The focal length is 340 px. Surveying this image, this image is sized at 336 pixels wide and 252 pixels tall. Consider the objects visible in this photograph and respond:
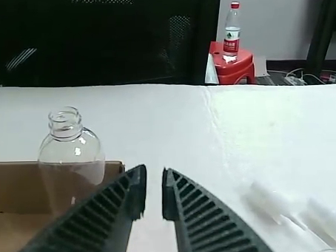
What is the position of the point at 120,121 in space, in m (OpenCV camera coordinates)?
(-0.068, -0.006, 0.473)

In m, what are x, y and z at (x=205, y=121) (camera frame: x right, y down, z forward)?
(0.053, -0.006, 0.477)

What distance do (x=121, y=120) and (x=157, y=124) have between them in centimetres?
5.2

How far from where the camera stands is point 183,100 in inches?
20.69

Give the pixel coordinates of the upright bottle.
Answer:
[70, 158]

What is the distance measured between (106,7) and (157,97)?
22.3 cm

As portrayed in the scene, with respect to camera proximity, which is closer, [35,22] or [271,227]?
[271,227]

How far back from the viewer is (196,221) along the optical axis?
0.099 meters

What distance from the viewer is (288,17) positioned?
188.9cm

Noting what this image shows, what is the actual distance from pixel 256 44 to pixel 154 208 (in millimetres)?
1817

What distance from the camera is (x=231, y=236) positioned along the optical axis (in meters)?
0.092

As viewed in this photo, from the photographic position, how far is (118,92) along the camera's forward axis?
0.548m

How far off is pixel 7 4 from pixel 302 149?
57.4 cm

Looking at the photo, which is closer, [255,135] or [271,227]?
[271,227]

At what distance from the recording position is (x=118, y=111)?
49.6 centimetres

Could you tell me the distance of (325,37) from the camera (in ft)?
5.914

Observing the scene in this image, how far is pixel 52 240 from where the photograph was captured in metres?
0.092

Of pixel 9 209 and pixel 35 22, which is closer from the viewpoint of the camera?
pixel 9 209
